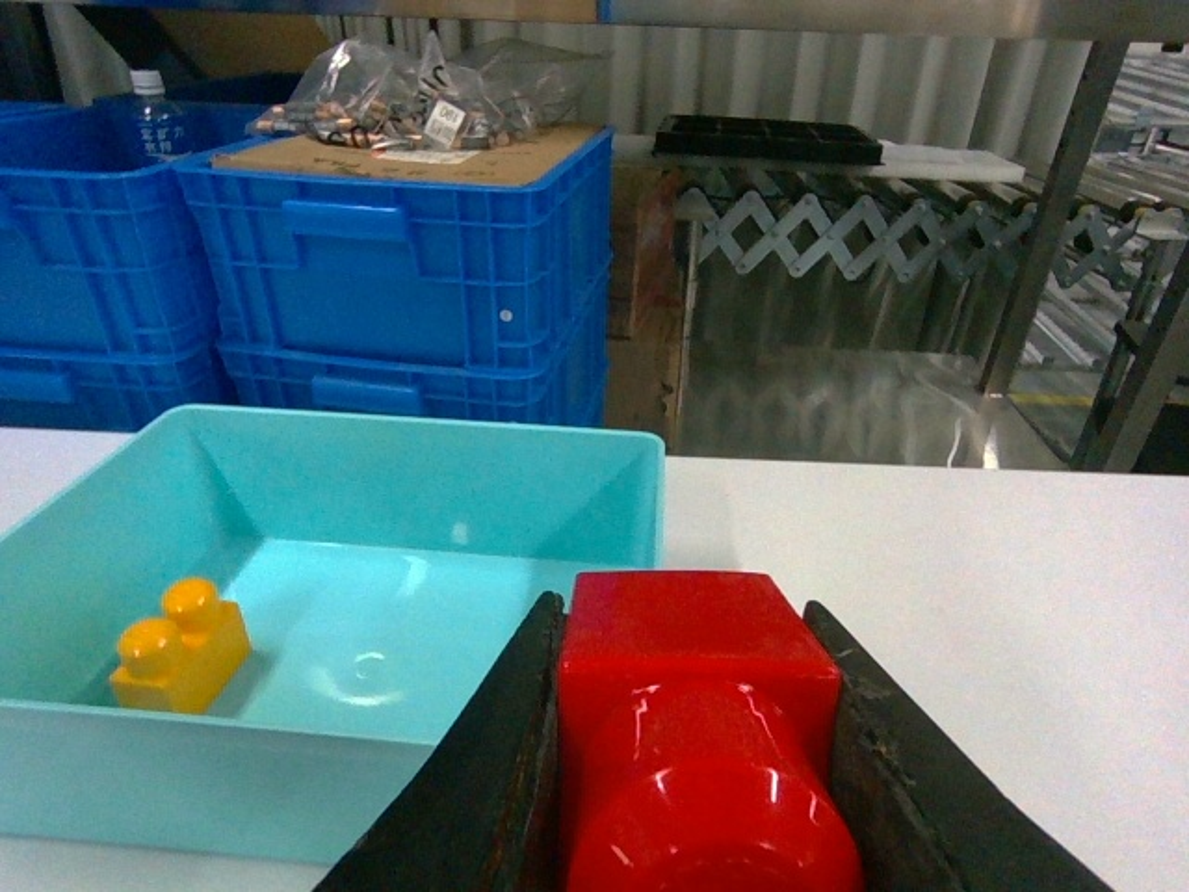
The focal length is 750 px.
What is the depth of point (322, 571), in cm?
48.8
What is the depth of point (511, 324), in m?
0.639
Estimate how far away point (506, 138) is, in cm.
81.1
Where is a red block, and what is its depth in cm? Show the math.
Pixel: (699, 695)
Edges: (561, 736), (830, 729)
Span in the image = sqrt((830 - 561)**2 + (736 - 729)**2) = 269 px
True span ~ 2.8 cm
Distance = focal length * true span / span in the image = 750 * 2.8 / 269 = 7.8 cm
